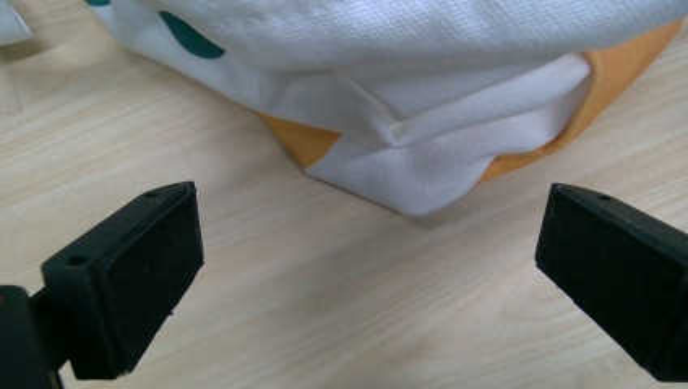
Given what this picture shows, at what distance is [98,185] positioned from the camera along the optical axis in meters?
0.150

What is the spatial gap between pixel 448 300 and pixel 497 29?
0.342 feet

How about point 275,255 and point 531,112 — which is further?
point 275,255

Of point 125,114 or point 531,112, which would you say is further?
point 125,114

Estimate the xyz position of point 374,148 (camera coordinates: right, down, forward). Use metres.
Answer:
(0.011, -0.017, 0.127)

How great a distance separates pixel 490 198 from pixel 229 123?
0.117m

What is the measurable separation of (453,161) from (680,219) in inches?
4.16

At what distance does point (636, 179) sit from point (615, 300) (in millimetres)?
106

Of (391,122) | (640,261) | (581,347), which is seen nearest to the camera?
(640,261)

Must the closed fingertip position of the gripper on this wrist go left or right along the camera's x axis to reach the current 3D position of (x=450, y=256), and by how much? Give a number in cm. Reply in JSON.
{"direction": "right", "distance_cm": 3.4}

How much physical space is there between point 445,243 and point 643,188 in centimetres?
8.8

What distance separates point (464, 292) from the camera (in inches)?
5.53

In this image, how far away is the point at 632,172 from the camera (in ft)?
0.489

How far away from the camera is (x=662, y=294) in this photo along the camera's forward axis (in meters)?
0.064

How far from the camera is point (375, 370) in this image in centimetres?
13.5

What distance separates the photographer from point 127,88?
0.521 feet

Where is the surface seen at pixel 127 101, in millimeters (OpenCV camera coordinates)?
(-98, -42, 157)

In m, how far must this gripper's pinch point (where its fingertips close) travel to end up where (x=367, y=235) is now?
0.033

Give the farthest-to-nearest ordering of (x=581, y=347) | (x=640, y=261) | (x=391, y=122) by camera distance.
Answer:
1. (x=581, y=347)
2. (x=391, y=122)
3. (x=640, y=261)

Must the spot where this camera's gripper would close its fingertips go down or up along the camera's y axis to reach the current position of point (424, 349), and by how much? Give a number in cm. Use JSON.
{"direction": "down", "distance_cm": 5.3}

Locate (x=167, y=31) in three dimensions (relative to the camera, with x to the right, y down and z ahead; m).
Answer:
(-0.066, -0.061, 0.130)

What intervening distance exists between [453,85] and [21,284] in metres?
0.179

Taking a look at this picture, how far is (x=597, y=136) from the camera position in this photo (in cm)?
15.2

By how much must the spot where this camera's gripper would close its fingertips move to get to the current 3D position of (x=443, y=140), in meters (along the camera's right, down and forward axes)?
(0.024, -0.026, 0.006)

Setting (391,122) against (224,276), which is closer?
(391,122)

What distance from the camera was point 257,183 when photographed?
0.150 metres

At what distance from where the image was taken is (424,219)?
0.146m
